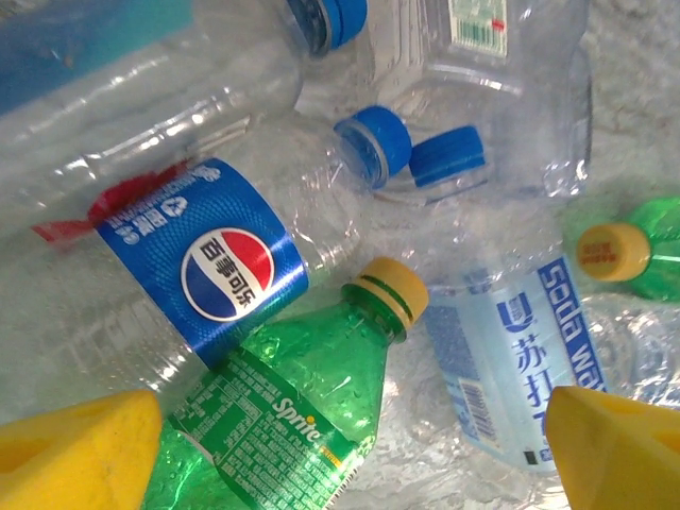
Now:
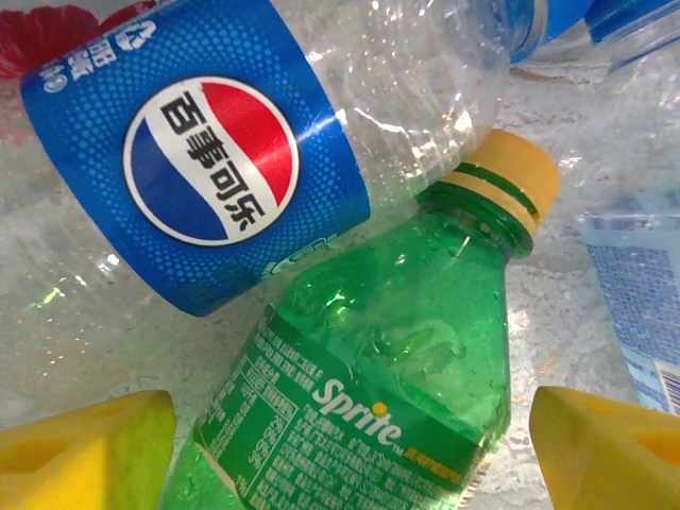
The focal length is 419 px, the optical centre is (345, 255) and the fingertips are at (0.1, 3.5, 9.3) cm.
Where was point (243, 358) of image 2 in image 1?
[219, 377]
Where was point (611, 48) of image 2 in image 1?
[426, 192]
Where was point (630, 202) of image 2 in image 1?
[443, 279]
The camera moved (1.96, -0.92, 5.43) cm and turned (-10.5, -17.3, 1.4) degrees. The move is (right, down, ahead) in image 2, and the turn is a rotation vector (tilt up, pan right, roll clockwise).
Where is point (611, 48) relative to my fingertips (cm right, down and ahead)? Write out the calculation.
Match in image 1: (426, 192)
Lens distortion: small
With the camera's turn undone = (426, 192) rotated by (10.5, 17.3, -1.4) degrees = (576, 93)
Disparity in y = 93 - 48 = 45 px
Pixels from centre = 93 - 255 = -162 px
Depth = (focal length · move down - pixels from centre · move ahead) / disparity = (419 · (-0.92) - (-162) · 5.43) / 45 = (-385.48 - (-879.66)) / 45 = 494.18 / 45 = 11.0 cm
Right of the camera = (x - centre x) · depth / focal length = (611 - 345) · 11.0 / 419 = 7.0 cm
Down from the camera = (y - centre y) · depth / focal length = (48 - 255) · 11.0 / 419 = -5.4 cm
From the fingertips = (right, down, depth) - fingertips = (7.0, -5.4, 11.0) - (0.1, 3.5, 9.3) = (6.9, -8.9, 1.7) cm
Would closing now pinch that exact spot? no
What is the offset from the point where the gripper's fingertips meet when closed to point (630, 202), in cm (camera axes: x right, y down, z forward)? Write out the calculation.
Match in image 1: (443, 279)
Lens distortion: too large to triangulate
Estimated depth ≈ 12.8 cm
Right of the camera ≈ 8.9 cm
Down from the camera ≈ -1.7 cm
From the fingertips = (right, down, depth) - fingertips = (8.9, -1.7, 12.8) - (0.1, 3.5, 9.3) = (8.8, -5.2, 3.5) cm
Would closing now pinch that exact spot? no
